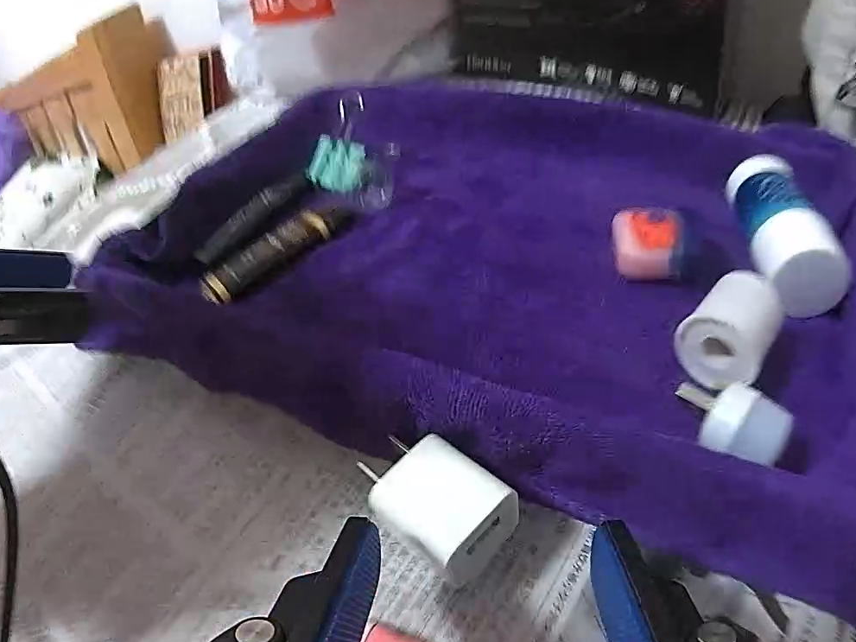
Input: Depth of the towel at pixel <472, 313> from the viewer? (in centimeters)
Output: approximately 19.8 cm
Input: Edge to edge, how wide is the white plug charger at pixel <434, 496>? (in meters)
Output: approximately 0.036 m
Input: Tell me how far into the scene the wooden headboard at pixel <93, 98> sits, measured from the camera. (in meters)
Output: approximately 0.672 m
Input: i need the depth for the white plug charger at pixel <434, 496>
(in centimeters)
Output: approximately 13.0 cm
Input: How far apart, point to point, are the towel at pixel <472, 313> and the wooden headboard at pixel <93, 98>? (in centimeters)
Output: approximately 101.2 cm
